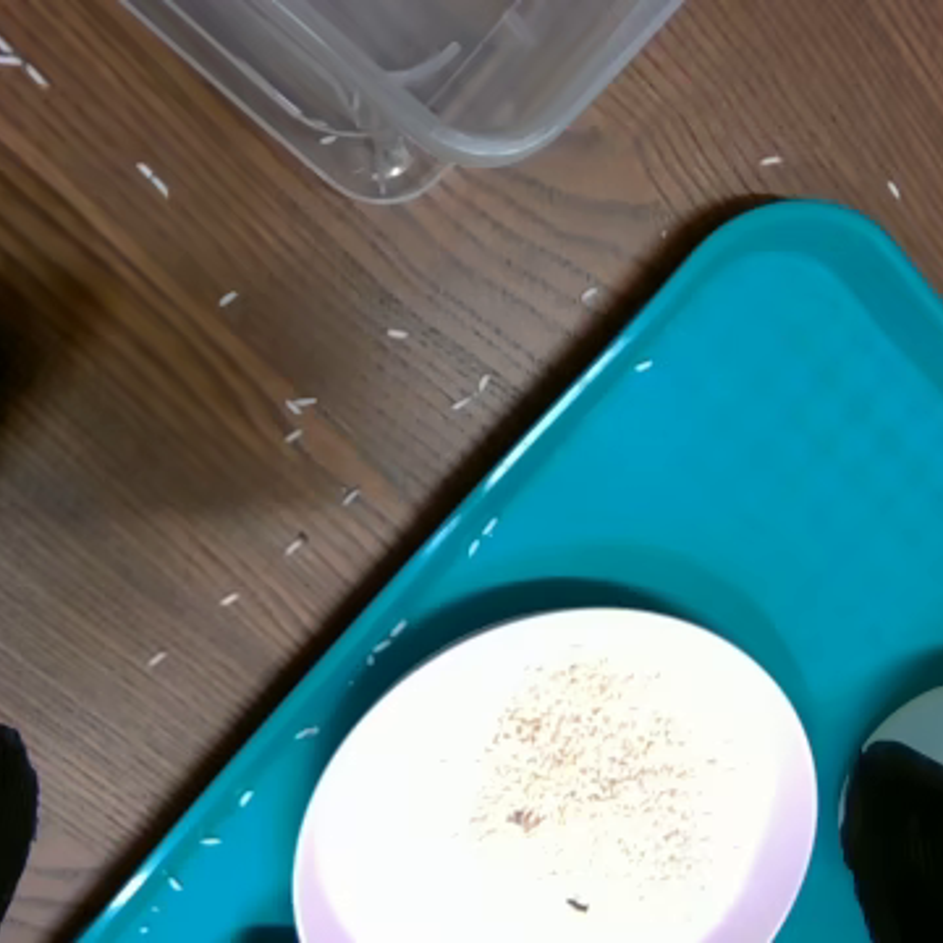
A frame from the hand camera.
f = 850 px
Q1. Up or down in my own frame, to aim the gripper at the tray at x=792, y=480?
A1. Down

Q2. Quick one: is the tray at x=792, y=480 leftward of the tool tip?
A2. No

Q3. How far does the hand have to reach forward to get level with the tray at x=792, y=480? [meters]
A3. 0.195 m

